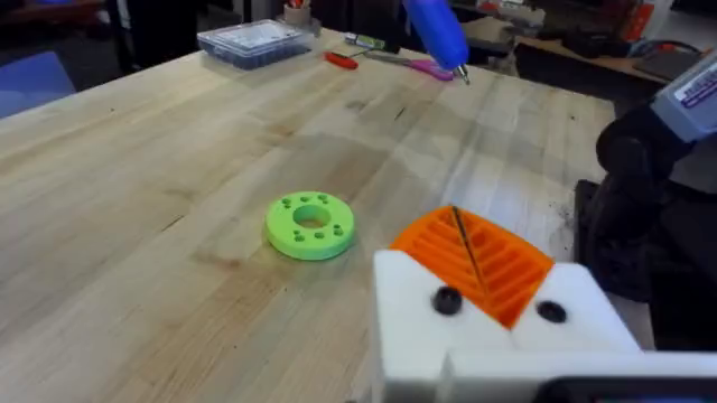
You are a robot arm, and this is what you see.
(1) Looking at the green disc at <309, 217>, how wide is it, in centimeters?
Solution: 8.5
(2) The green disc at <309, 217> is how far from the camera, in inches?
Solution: 16.8
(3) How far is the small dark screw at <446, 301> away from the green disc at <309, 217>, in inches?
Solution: 12.9
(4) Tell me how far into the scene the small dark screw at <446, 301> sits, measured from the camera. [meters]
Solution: 0.109
